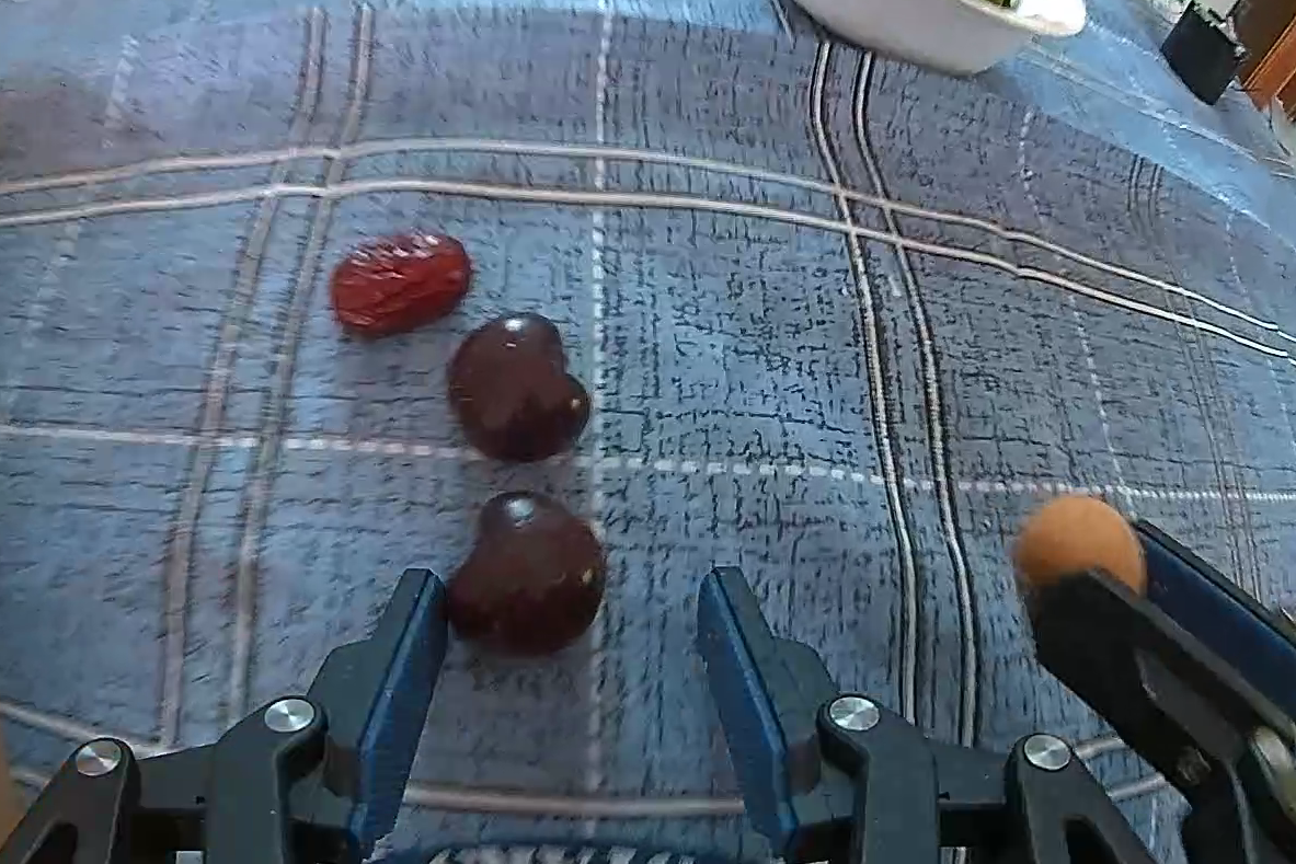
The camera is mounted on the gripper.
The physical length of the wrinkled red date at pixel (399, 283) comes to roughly 3 centimeters.
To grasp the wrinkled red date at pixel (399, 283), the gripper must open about 2 centimeters.
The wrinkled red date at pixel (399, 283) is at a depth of 14 centimeters.
